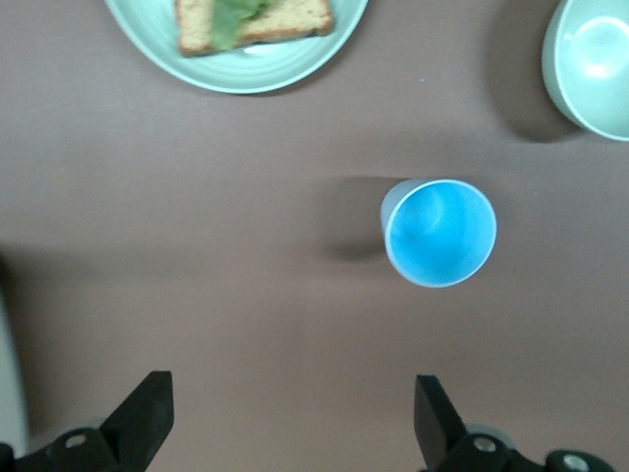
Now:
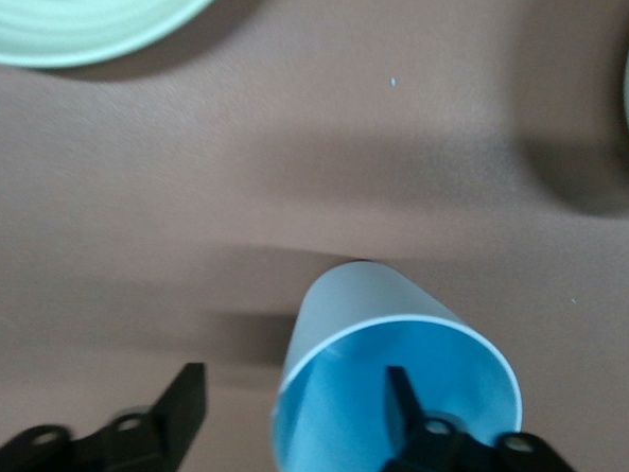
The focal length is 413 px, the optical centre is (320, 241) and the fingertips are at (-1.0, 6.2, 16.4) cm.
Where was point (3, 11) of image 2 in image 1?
[226, 68]
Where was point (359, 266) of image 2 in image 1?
[407, 182]
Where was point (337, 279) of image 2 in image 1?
[397, 188]
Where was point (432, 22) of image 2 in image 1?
[439, 47]
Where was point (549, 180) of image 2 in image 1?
[512, 124]
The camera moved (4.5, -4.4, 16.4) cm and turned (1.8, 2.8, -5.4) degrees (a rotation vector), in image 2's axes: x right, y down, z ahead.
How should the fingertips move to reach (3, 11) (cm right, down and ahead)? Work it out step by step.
Match in image 1: (226, 68)
Lens distortion: small
Without the rotation = (226, 68) rotated by (-1.8, -2.8, 5.4) degrees = (222, 72)
Disparity in x = 222 - 3 = 219 px
Pixels from centre = 222 - 320 = -98 px
Depth = (focal length × move right - pixels from centre × move ahead) / disparity = (413 × 4.5 - (-98) × 16.4) / 219 = (1858.5 - (-1607.2)) / 219 = 3465.7 / 219 = 15.8 cm
Right of the camera = (x - centre x) × depth / focal length = (3 - 320) × 15.8 / 413 = -12.1 cm
Down from the camera = (y - centre y) × depth / focal length = (11 - 241) × 15.8 / 413 = -8.8 cm
From the fingertips = (right, down, depth) - fingertips = (-12.1, -8.8, 15.8) - (-1.0, 6.2, 16.4) = (-11.1, -15.0, -0.6) cm
Is that point where the fingertips would close? no
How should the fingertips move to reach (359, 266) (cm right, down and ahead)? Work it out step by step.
Match in image 1: (407, 182)
Lens distortion: small
Without the rotation = (407, 182) rotated by (-1.8, -2.8, 5.4) degrees = (390, 203)
Disparity in y = 203 - 266 = -63 px
Pixels from centre = 203 - 241 = -38 px
Depth = (focal length × move down - pixels from centre × move ahead) / disparity = (413 × (-4.4) - (-38) × 16.4) / (-63) = (-1817.2 - (-623.2)) / (-63) = -1194 / (-63) = 19.0 cm
Right of the camera = (x - centre x) × depth / focal length = (359 - 320) × 19.0 / 413 = 1.8 cm
Down from the camera = (y - centre y) × depth / focal length = (266 - 241) × 19.0 / 413 = 1.2 cm
From the fingertips = (right, down, depth) - fingertips = (1.8, 1.2, 19.0) - (-1.0, 6.2, 16.4) = (2.8, -5.0, 2.6) cm
Is that point where the fingertips would close? no
